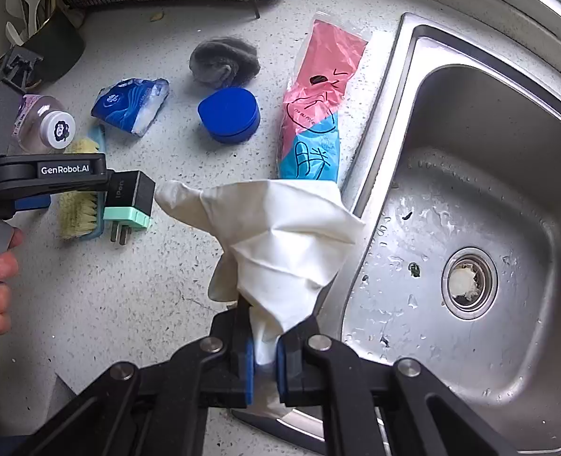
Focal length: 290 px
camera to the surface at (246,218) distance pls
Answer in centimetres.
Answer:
9.5 centimeters
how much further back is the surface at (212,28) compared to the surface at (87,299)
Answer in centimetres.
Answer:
5.2 centimeters
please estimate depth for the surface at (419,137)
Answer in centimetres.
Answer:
34.1 centimeters
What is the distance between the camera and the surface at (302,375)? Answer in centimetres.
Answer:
7.3 centimeters
